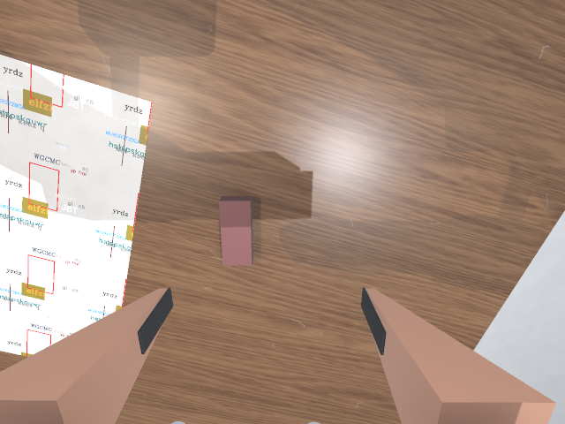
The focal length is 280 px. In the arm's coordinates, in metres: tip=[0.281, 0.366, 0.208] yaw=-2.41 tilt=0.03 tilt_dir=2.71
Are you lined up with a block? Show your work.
Block: pixel (237, 230)
Going straight down, the gripper lands at: (272, 220)
Error right in the image ≈ -0.030 m
Error up in the image ≈ -0.004 m
Image right, in the arm's axes = (cos(yaw), sin(yaw)) = (cos(-2.41), sin(-2.41)) = (-0.744, -0.668)
Image up, in the arm's axes = (-sin(yaw), cos(yaw)) = (0.668, -0.744)
Move = error right * image right + error up * image up = -0.030 * (-0.744, -0.668) + (-0.004) * (0.668, -0.744) = (0.020, 0.023) m
Goal = tip + move = (0.281, 0.366) + (0.020, 0.023) = (0.301, 0.389) m
Length of the move = sqrt(0.020^2 + 0.023^2) = 0.030 m
Lined up (within 0.02 m)? 0.030 >= 0.02, so no
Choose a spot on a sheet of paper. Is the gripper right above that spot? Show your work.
Sheet of paper: pixel (64, 201)
Going straight down, the gripper lands at: (272, 220)
Error right in the image ≈ -0.183 m
Error up in the image ≈ 0.018 m
Image right, in the arm's axes = (cos(yaw), sin(yaw)) = (cos(-2.41), sin(-2.41)) = (-0.744, -0.668)
Image up, in the arm's axes = (-sin(yaw), cos(yaw)) = (0.668, -0.744)
Move = error right * image right + error up * image up = -0.183 * (-0.744, -0.668) + 0.018 * (0.668, -0.744) = (0.148, 0.109) m
Goal = tip + move = (0.281, 0.366) + (0.148, 0.109) = (0.429, 0.475) m
Length of the move = sqrt(0.148^2 + 0.109^2) = 0.184 m
Lined up (within 0.02 m)? 0.184 >= 0.02, so no
